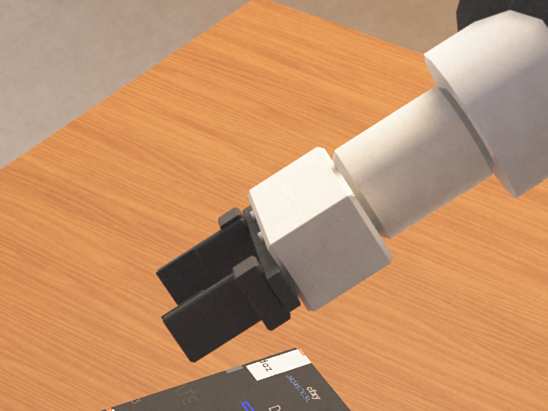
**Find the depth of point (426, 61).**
2.2 feet

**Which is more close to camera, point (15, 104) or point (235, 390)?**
Point (235, 390)

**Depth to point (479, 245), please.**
4.2 feet

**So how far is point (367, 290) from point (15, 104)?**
5.4 feet

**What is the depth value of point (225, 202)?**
4.3 feet

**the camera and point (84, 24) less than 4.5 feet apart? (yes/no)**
No

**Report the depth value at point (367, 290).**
4.1 feet

